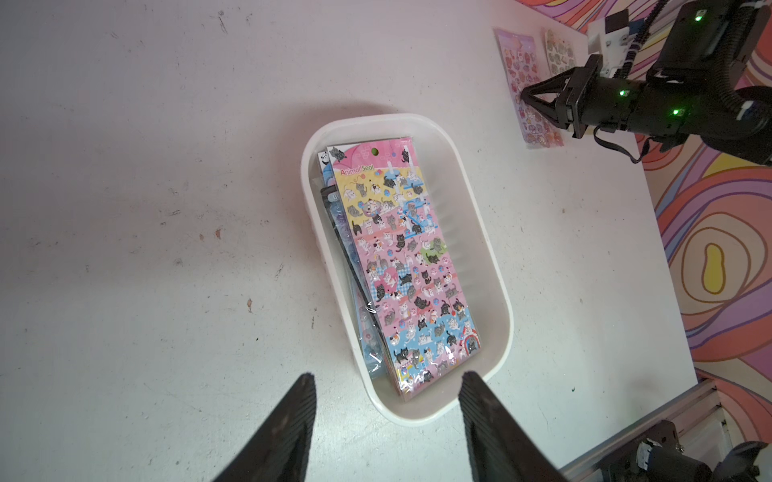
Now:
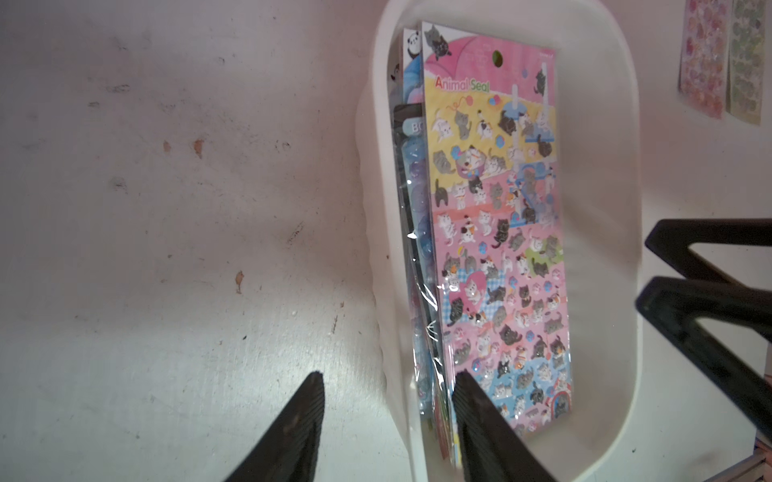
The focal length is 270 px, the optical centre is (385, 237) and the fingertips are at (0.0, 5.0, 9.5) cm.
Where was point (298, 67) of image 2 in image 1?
[266, 178]
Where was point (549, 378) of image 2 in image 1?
[457, 327]
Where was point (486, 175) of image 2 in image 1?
[383, 212]
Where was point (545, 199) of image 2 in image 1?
[425, 218]
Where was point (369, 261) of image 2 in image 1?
[328, 279]
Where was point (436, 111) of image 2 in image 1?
[344, 186]
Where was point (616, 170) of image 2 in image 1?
[461, 192]
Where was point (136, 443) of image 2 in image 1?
[200, 415]
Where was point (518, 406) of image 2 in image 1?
[439, 348]
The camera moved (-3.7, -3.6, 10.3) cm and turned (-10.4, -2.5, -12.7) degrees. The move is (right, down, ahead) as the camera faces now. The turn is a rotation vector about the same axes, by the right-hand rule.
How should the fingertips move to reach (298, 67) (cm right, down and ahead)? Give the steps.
Same point in image 1: (266, 178)
Lens distortion: small, but non-square pixels can throw off triangulation
Estimated depth ≈ 14.4 cm
Right of the camera ≈ -4.7 cm
Down from the camera ≈ -8.5 cm
Offset = (right, down, depth) − fingertips = (-4.7, -8.5, 14.4) − (0.0, 5.0, 9.5) = (-4.7, -13.5, 4.9) cm
Between the fingers? no
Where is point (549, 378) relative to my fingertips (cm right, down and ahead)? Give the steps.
Same point in image 1: (457, 327)
Lens distortion: small
Without the rotation = (457, 327) rotated by (10.4, 2.5, 12.7) degrees = (450, 290)
Disparity in x = 450 − 549 = -99 px
Pixels from centre = 450 − 385 = 65 px
Depth = (focal length × move right − pixels from centre × move ahead) ÷ disparity = (270 × (-3.7) − 65 × 10.3) ÷ (-99) = (-999 − 669.5) ÷ (-99) = -1668.5 ÷ (-99) = 16.9 cm
Right of the camera ≈ 10.3 cm
Down from the camera ≈ 8.3 cm
Offset = (right, down, depth) − fingertips = (10.3, 8.3, 16.9) − (0.0, 5.0, 9.5) = (10.3, 3.3, 7.4) cm
Between the fingers? no
